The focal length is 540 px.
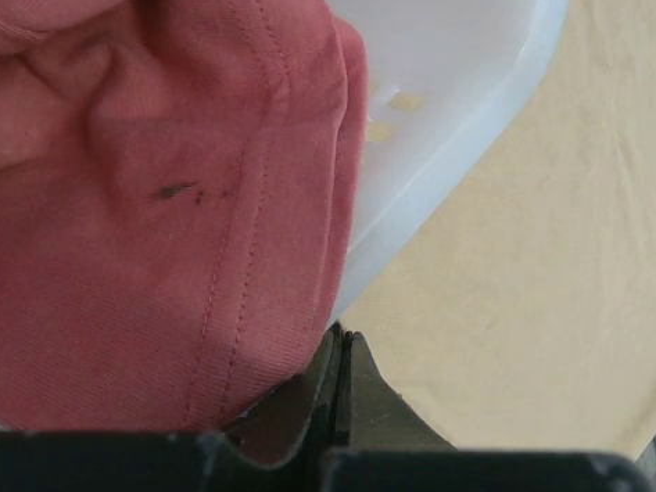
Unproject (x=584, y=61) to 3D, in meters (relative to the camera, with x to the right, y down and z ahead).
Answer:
(0.154, -0.110, 0.319)

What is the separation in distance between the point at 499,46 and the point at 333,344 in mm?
80

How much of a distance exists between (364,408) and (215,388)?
0.030 meters

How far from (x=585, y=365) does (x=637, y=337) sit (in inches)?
3.82

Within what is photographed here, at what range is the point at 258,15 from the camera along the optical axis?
13.5cm

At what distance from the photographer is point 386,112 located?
12.7cm

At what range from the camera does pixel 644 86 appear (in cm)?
36.9

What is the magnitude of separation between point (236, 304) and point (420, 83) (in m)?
0.067

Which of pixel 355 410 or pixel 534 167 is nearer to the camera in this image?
pixel 355 410

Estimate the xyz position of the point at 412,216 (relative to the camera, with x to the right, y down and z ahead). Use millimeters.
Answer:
(19, -6, 120)

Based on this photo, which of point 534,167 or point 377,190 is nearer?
point 377,190

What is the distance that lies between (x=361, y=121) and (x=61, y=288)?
0.236 ft

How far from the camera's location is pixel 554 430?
1.462 ft

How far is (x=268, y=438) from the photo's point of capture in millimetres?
75

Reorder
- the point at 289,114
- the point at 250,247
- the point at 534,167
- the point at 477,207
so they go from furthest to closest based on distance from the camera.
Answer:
the point at 534,167 > the point at 477,207 > the point at 289,114 > the point at 250,247

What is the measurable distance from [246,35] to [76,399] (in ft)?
0.300

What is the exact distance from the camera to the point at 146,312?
106 mm

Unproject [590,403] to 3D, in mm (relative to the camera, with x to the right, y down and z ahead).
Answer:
(243, 146, 477)

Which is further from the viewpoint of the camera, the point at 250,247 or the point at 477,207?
the point at 477,207

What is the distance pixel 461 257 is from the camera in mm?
301

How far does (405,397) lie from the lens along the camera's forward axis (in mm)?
308

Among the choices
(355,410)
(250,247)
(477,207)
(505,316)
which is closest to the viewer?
(355,410)

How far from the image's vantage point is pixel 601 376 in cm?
47.4
